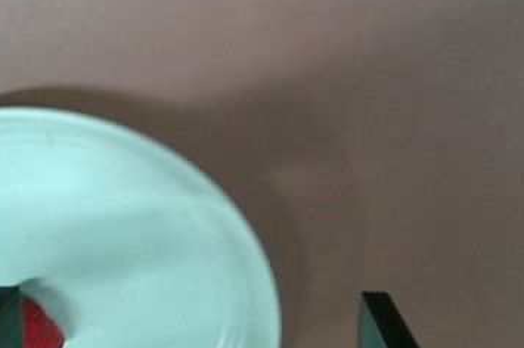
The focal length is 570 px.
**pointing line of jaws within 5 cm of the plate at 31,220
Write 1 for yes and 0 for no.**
0

